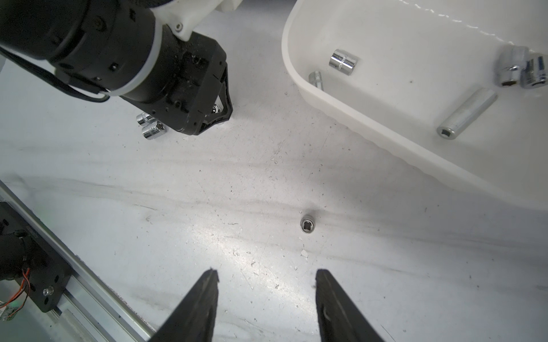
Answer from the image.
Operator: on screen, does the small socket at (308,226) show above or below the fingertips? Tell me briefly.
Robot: The small socket at (308,226) appears above the fingertips in the photo.
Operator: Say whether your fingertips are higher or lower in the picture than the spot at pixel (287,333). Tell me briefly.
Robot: The fingertips are higher in the picture.
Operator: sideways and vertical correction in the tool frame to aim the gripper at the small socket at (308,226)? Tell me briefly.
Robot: It's 4.1 cm right and 4.7 cm down.
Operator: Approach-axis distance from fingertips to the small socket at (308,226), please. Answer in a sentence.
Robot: Depth-wise, along the approach, the small socket at (308,226) lies in front of the fingers by 9.1 cm.
